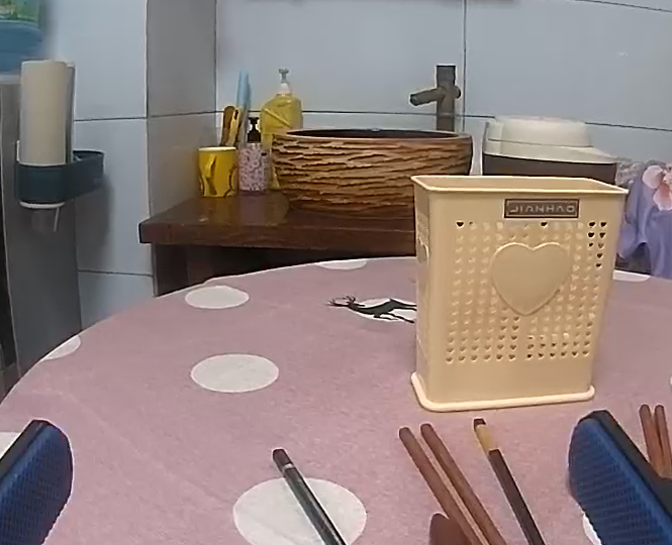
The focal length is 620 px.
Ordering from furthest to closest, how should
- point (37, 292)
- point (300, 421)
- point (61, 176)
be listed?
point (37, 292)
point (61, 176)
point (300, 421)

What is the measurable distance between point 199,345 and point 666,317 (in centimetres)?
47.2

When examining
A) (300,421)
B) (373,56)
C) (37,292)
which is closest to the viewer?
(300,421)

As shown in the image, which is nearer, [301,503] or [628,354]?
[301,503]

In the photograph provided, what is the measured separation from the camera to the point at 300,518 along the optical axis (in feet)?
1.001

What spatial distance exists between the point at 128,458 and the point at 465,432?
215 millimetres

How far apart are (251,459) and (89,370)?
19.0 cm

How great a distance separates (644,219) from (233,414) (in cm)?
81.7

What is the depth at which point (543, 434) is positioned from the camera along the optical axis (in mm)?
386

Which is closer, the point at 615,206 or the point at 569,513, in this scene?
the point at 569,513

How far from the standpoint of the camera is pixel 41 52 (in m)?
1.055

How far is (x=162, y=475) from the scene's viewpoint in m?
0.337

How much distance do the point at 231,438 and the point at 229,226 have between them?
2.277 feet

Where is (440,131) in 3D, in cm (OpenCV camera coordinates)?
(22.4, -30.0, 129.1)

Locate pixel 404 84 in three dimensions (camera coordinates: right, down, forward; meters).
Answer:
(0.161, -0.437, 1.391)

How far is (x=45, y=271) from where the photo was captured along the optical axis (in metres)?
1.035

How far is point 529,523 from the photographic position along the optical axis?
291 millimetres

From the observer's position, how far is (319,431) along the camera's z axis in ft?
1.302

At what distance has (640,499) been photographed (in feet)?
0.266

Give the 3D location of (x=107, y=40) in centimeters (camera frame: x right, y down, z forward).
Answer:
(-42.4, -42.8, 103.9)

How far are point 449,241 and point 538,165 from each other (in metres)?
0.613

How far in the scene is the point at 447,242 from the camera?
1.272ft

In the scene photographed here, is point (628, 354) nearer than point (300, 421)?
No
